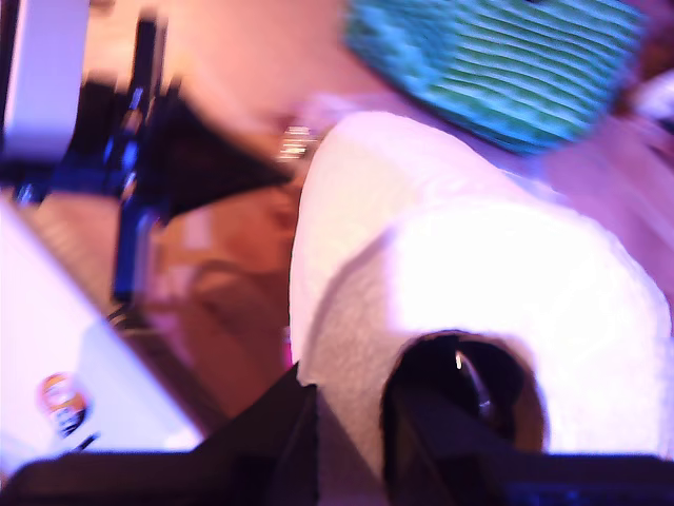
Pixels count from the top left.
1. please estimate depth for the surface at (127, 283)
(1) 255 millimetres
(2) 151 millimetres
1
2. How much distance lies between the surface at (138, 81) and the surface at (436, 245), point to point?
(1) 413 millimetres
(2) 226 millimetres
2
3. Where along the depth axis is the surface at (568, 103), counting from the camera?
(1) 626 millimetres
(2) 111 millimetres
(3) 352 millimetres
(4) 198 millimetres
3
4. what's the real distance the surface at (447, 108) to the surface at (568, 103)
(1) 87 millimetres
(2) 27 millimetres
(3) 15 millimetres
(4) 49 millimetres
1
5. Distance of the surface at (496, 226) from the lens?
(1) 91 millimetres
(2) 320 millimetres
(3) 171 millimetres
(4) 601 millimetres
1
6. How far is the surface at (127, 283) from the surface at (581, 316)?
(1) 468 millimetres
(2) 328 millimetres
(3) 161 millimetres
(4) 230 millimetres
4
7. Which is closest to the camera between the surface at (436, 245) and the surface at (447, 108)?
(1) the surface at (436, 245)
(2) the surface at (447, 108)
1
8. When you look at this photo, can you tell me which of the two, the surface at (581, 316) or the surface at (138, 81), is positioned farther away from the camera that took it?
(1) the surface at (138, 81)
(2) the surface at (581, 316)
1
